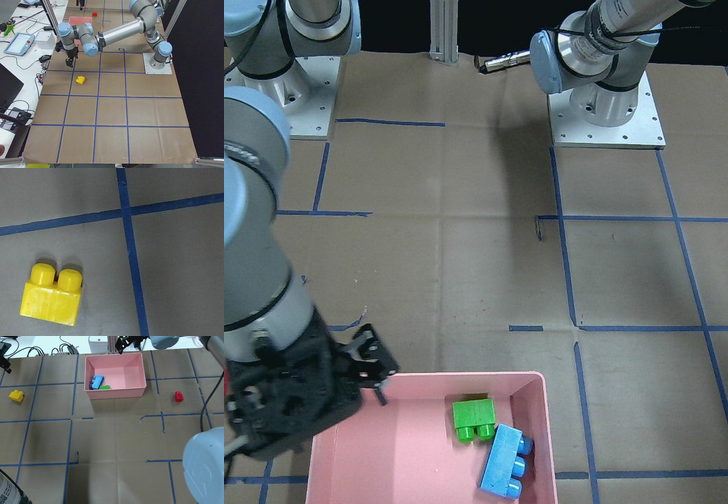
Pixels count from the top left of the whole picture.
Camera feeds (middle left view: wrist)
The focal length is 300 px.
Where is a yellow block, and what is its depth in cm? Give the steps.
Position in the image: (51, 300)
Edges: (24, 287), (80, 299)
Size in pixels = √((80 - 24)² + (299 - 287)²) = 57 px
True size ≈ 6.3 cm
Depth = focal length · true size / size in pixels = 300 · 6.3 / 57 = 33.2 cm
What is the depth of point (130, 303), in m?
0.352
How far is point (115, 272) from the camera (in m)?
0.349
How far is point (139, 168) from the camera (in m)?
0.334
